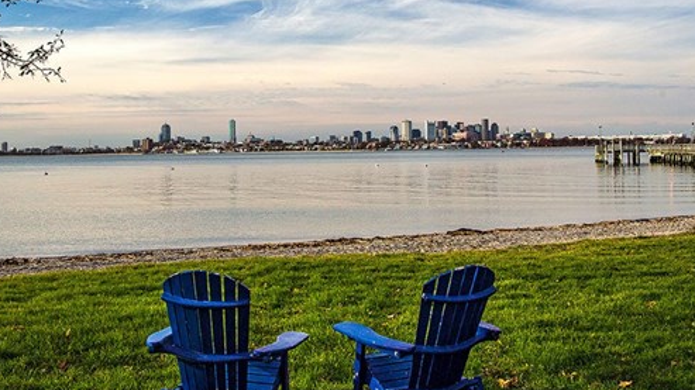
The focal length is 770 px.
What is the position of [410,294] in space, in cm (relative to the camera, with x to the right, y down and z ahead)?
(96, 152, 1170)

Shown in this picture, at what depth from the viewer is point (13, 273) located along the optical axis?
18.6 meters

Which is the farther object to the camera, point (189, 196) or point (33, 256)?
point (189, 196)

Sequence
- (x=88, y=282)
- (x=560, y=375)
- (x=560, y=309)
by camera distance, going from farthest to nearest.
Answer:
(x=88, y=282)
(x=560, y=309)
(x=560, y=375)

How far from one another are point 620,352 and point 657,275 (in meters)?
5.43

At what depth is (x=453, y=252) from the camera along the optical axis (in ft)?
61.3

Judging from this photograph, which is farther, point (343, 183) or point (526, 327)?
point (343, 183)

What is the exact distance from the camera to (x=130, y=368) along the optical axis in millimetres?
7533

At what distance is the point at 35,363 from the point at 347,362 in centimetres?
311

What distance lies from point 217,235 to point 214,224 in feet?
17.7

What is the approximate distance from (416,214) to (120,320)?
34.4 m

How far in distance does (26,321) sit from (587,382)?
22.6 ft

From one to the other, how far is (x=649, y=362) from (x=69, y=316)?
7086mm

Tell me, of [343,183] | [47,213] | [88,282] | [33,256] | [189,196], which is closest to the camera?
[88,282]

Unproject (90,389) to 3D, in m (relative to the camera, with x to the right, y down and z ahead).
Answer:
(-2.26, 1.72, 6.85)

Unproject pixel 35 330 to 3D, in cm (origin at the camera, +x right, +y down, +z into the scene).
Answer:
(-368, 160, 919)

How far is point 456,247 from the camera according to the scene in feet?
73.2

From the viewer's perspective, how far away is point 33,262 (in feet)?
73.4

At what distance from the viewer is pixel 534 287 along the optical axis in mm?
11733

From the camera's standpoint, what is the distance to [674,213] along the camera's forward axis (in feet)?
133

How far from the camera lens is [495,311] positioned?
10009mm

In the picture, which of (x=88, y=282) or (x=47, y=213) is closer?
(x=88, y=282)

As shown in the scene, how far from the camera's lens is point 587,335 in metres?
8.41
